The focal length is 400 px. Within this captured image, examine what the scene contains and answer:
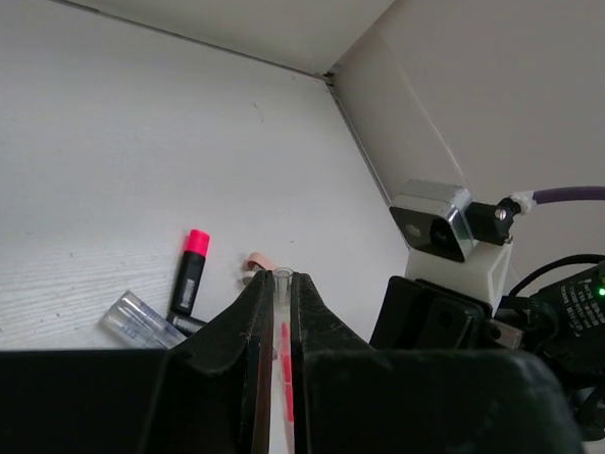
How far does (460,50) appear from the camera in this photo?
0.767m

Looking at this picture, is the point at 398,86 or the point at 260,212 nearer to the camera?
the point at 260,212

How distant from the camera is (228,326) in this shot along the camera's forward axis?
91 mm

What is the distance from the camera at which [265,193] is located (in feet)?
2.013

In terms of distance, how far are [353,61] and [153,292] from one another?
74.8 centimetres

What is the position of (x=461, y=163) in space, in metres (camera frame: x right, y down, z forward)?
(0.315, -0.125, 0.792)

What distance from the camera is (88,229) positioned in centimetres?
40.9

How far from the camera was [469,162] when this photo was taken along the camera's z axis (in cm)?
78.0

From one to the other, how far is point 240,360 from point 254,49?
0.816m

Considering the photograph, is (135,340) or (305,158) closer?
(135,340)

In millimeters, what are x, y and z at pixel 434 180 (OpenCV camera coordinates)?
(275, -98, 836)

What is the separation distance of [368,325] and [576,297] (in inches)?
16.22

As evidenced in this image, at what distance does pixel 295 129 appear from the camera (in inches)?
29.75

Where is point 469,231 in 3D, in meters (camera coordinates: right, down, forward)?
(0.091, 0.002, 0.216)

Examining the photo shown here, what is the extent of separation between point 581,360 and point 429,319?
0.097 m

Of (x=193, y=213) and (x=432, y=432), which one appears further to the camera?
(x=193, y=213)

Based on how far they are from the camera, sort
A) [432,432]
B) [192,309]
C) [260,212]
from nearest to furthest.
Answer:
1. [432,432]
2. [192,309]
3. [260,212]

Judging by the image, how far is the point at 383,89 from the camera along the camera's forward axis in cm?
89.6

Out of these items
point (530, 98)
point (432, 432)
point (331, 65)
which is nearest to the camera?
point (432, 432)

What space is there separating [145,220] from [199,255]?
7.3 centimetres

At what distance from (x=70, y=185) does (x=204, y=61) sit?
35.4 centimetres

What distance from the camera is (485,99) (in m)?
0.745

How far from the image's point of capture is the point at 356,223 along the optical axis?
73.3 centimetres
